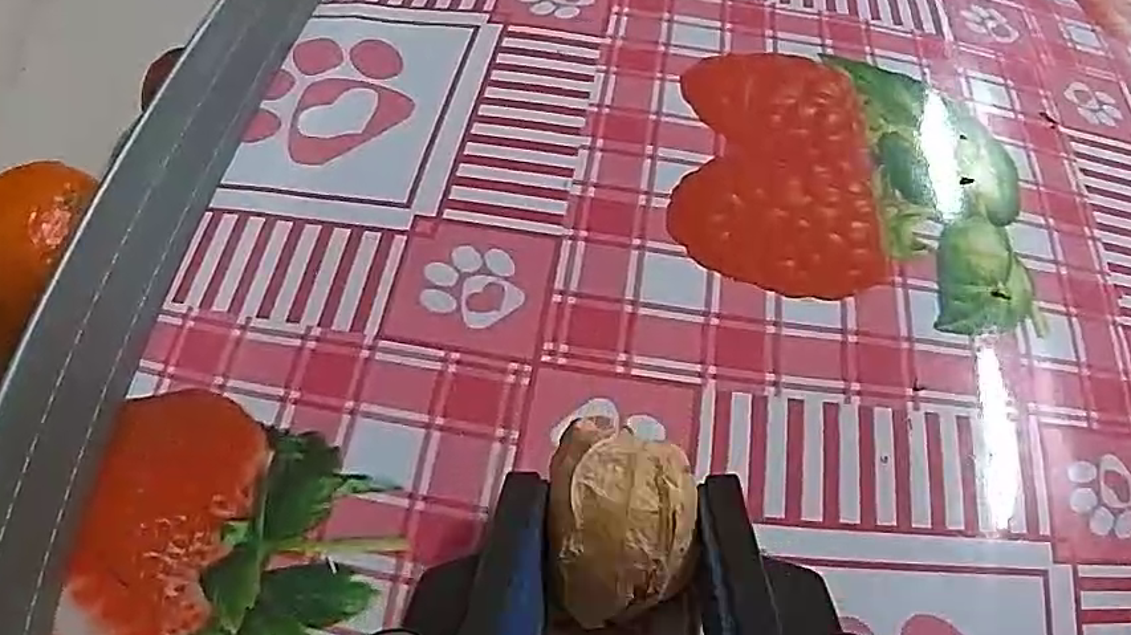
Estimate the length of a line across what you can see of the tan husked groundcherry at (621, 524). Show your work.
Actual size ≈ 2.9 cm
Edges: (619, 623), (625, 424)
Size in the image = √((625 - 619)² + (623 - 424)²) = 199 px
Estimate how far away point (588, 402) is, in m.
0.143
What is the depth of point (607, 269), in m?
0.159
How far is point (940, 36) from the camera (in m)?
0.217
